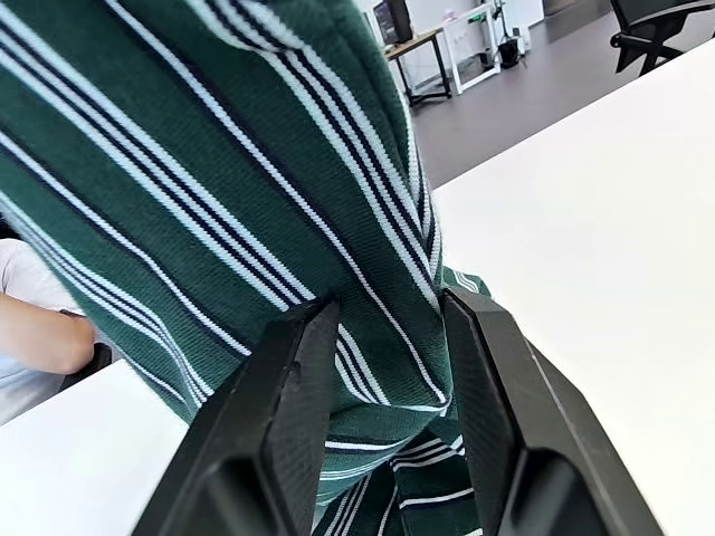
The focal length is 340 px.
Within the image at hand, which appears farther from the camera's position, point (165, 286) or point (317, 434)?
point (165, 286)

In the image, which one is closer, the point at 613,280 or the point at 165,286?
the point at 165,286

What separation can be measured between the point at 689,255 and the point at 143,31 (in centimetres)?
30.3

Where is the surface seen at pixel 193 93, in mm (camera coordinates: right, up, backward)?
(-42, 45, -79)

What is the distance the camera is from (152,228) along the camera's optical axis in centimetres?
9.4

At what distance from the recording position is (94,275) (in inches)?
4.01

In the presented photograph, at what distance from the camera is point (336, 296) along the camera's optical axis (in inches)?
4.06

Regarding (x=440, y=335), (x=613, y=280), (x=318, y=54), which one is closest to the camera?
(x=318, y=54)

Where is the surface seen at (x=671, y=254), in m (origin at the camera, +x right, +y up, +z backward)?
(0.203, 0.022, -0.229)

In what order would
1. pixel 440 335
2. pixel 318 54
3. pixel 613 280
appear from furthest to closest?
pixel 613 280, pixel 440 335, pixel 318 54

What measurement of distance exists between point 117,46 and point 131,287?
63mm

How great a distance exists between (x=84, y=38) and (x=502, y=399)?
0.384ft

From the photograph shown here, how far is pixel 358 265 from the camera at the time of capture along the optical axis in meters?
0.10

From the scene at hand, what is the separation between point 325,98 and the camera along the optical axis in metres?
0.08

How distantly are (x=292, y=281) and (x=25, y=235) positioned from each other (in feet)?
0.26

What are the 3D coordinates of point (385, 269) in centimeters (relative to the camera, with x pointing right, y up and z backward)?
(0.4, 0.5, -9.6)

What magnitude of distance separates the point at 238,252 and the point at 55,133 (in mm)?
51

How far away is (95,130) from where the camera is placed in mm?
83

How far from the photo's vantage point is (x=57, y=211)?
0.09 metres

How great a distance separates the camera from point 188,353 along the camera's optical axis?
0.376ft

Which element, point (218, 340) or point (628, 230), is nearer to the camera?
point (218, 340)

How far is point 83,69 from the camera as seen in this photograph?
77mm
